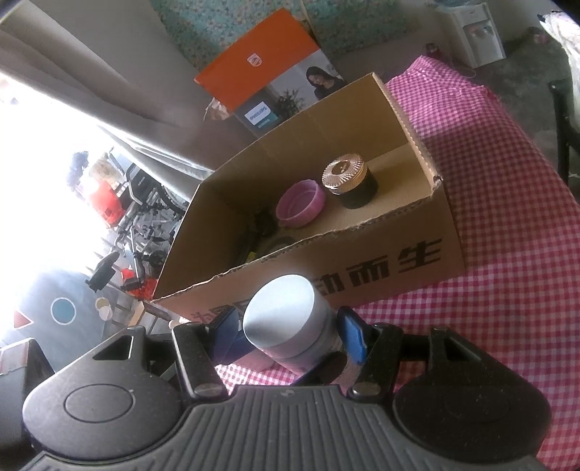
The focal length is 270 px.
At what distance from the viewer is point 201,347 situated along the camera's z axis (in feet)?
0.25

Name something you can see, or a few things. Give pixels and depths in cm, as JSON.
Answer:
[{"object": "grey cap", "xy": [278, 315], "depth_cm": 12.5}]

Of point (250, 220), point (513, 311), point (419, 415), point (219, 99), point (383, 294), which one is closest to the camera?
point (419, 415)

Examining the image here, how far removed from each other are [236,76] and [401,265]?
2.927 feet

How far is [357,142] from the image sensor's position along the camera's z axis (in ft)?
1.01

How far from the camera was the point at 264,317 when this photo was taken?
12.8cm

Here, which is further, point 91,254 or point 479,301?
point 91,254

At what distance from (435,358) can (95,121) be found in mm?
1305

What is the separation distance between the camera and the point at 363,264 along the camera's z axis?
17.4 centimetres

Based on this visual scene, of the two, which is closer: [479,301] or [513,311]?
[513,311]

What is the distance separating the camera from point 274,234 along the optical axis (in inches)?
14.37

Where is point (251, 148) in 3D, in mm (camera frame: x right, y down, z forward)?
(-49, -128, 332)

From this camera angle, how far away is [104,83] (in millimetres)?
852

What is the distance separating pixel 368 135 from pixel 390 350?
287mm

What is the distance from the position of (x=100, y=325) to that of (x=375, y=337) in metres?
2.10

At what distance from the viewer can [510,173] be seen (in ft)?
0.60

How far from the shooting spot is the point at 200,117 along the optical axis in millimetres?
1192

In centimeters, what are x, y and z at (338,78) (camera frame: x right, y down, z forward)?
(17.0, -58.8, 79.8)
